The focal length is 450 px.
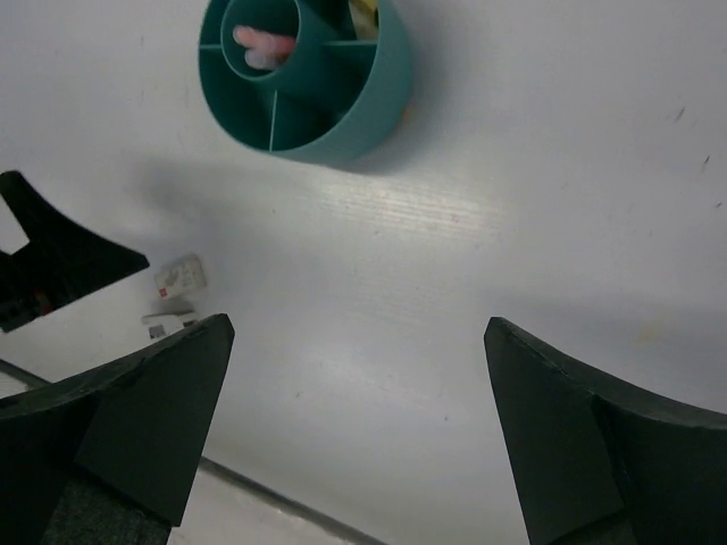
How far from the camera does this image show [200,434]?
0.125m

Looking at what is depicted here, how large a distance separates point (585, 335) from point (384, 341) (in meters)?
0.161

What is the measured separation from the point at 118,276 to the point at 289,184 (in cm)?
16.4

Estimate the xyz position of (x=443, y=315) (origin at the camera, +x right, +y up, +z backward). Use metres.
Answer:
(0.058, -0.038, -0.370)

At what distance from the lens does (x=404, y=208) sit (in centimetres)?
37.6

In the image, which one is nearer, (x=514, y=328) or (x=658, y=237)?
(x=514, y=328)

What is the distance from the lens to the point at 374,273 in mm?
391

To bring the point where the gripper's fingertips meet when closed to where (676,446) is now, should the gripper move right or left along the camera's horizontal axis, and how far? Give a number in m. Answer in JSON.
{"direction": "right", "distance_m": 0.044}

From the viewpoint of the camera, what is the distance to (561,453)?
0.295 feet

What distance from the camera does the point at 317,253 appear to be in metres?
0.411

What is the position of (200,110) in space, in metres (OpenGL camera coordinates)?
(-0.176, 0.162, -0.452)

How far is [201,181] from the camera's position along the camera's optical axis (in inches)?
18.00

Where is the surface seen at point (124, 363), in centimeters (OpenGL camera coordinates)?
(-5.6, -2.1, -10.0)

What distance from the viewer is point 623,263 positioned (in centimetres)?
31.6

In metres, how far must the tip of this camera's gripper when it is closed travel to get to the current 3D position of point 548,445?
0.071

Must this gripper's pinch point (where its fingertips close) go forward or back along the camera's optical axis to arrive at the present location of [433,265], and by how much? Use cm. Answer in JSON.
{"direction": "forward", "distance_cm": 22.1}

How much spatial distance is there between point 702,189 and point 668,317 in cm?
8.9

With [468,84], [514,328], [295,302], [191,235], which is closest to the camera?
[514,328]

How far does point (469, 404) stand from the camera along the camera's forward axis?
1.203 ft

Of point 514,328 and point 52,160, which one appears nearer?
point 514,328

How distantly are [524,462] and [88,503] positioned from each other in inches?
3.74

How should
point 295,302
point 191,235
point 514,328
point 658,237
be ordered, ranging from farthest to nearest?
point 191,235
point 295,302
point 658,237
point 514,328

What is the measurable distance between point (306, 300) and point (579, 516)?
1.157 ft

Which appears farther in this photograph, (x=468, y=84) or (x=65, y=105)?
(x=65, y=105)

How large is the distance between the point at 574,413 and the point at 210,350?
99 mm

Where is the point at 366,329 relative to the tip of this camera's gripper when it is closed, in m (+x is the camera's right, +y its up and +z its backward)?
(-0.001, -0.035, -0.249)

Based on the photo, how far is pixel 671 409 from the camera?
75 millimetres
